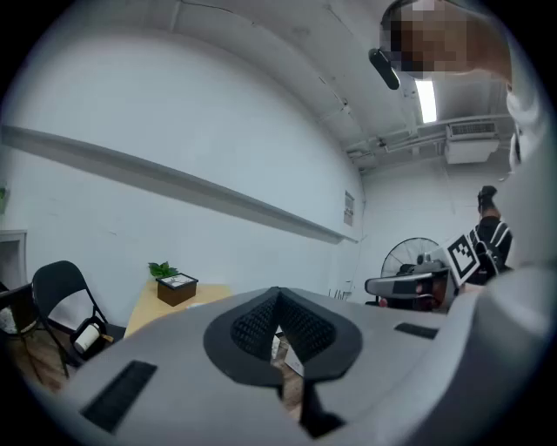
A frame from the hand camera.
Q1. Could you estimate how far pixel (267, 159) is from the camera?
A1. 1.13 meters

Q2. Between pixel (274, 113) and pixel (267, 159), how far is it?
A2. 0.63 meters

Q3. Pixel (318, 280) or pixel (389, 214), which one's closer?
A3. pixel (318, 280)

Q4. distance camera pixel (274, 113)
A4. 1.20 meters

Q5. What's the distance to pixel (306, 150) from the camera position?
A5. 1.50 meters

